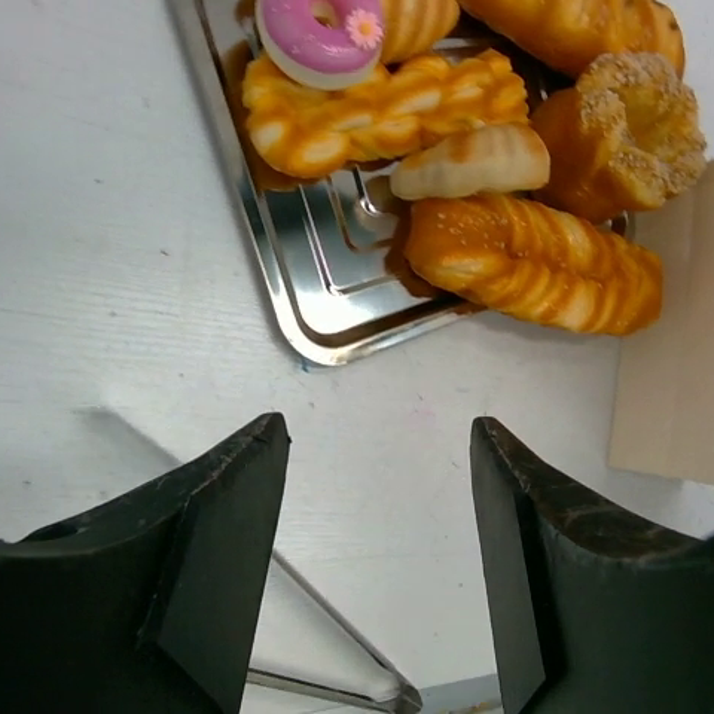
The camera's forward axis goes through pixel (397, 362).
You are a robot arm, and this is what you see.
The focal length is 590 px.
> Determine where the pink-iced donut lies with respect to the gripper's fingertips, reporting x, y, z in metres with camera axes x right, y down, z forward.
-0.027, -0.178, 0.156
